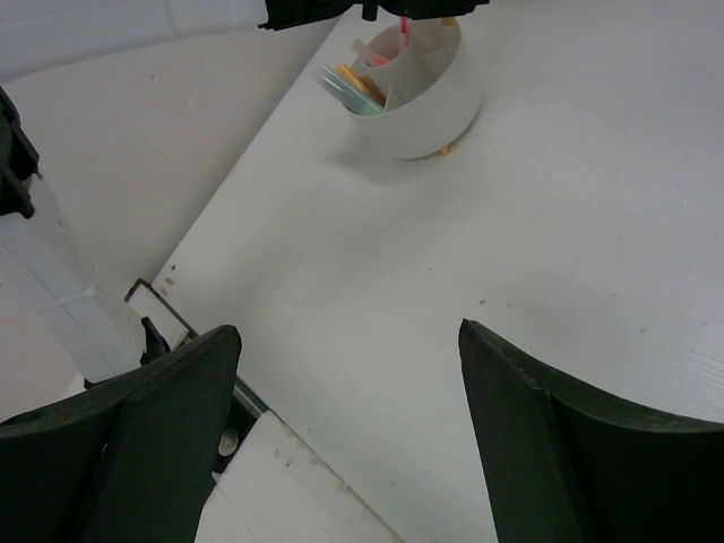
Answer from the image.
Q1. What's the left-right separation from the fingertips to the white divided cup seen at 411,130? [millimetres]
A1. 57 to the right

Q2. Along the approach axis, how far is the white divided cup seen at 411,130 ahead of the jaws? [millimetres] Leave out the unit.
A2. 340

